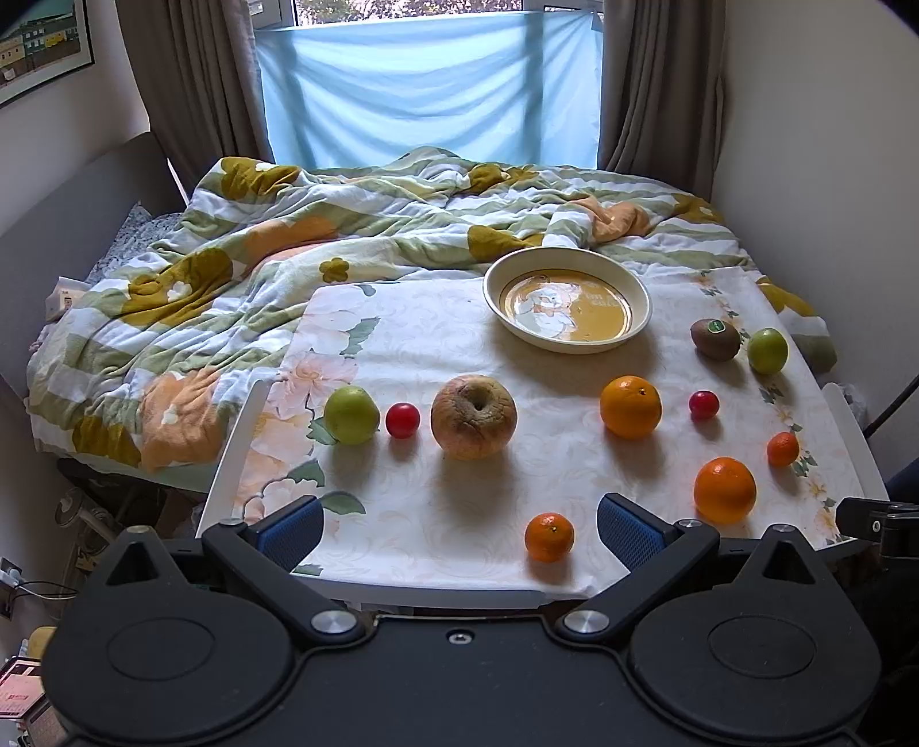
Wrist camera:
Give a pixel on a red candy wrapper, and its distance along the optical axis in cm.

I don't see any red candy wrapper in this image.

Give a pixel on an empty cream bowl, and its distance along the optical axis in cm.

[567, 307], 48.5 centimetres

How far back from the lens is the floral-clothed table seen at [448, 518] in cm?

32.9 centimetres

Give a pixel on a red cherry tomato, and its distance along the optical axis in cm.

[402, 419], 36.8 centimetres

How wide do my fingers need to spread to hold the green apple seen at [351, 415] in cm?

4.7 centimetres

